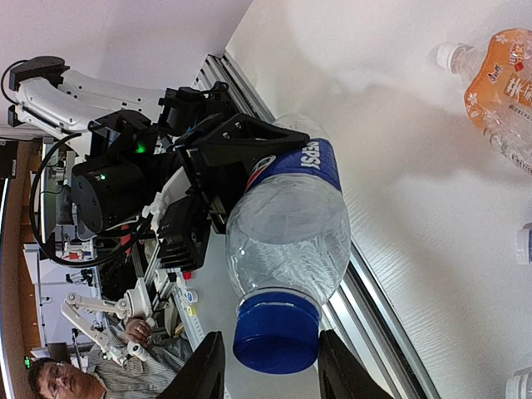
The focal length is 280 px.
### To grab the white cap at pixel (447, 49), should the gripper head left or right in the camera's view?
Right.

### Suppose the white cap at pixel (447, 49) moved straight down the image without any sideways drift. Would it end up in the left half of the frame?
No.

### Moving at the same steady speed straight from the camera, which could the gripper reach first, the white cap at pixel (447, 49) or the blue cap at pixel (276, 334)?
The blue cap.

